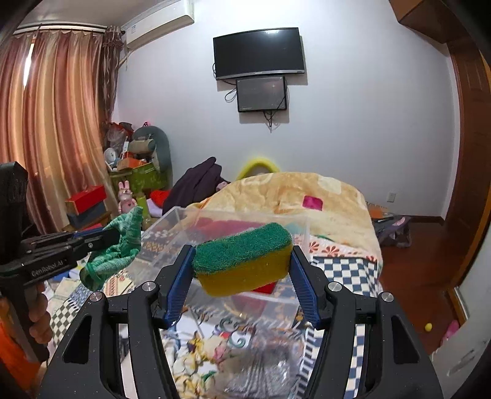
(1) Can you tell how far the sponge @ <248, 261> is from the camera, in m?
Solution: about 0.100 meters
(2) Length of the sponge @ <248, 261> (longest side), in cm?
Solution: about 5.6 centimeters
